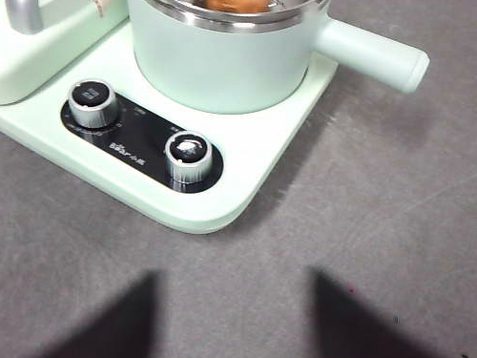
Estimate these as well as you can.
The estimated length of the pot handle at column 383, row 58 is 0.080 meters.
Relative to the camera, the pot handle at column 383, row 58 sits at a depth of 0.309 meters.
